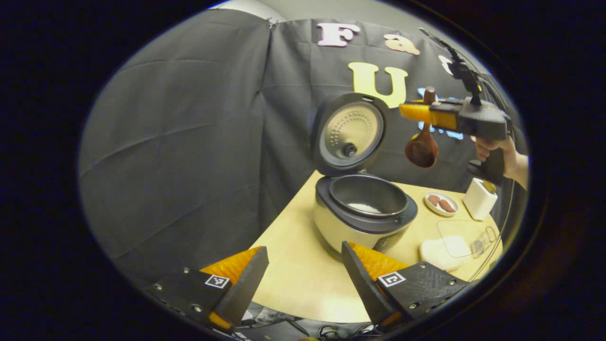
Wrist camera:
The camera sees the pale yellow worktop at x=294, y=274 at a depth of 28.6 centimeters.
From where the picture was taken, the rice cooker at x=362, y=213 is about 28.8 centimeters away.
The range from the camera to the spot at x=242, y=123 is 70.1 centimeters.
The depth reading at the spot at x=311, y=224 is 47.2 centimeters.
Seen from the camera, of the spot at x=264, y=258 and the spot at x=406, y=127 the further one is the spot at x=406, y=127.
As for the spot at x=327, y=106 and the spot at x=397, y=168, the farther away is the spot at x=397, y=168.
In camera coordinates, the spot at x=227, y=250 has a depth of 70.2 centimeters.
